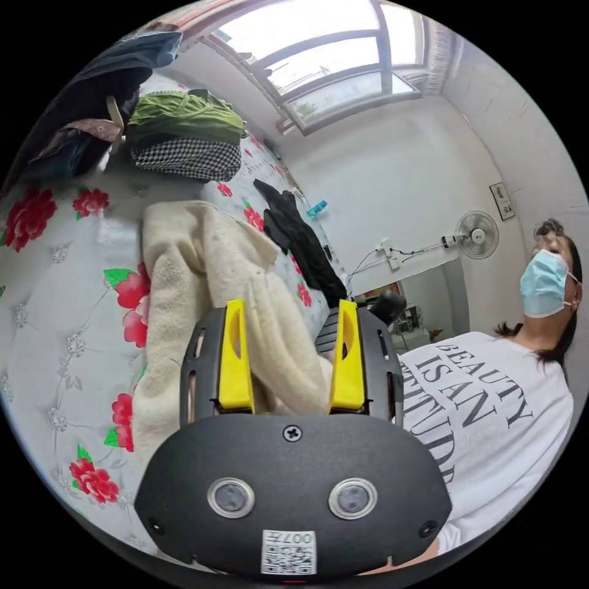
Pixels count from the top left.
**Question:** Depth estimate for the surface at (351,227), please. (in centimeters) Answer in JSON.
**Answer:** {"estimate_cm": 177.0}

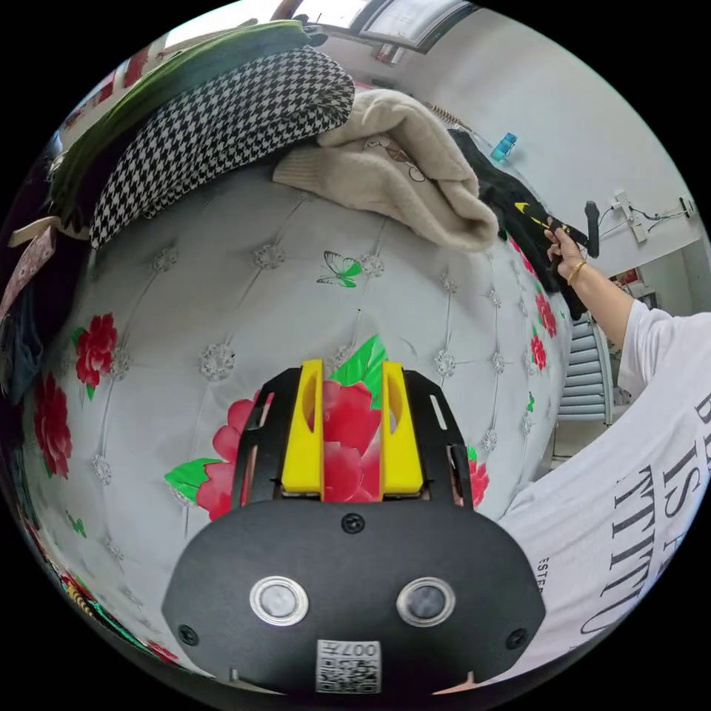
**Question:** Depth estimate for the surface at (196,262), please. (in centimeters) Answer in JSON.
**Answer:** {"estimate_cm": 11.7}

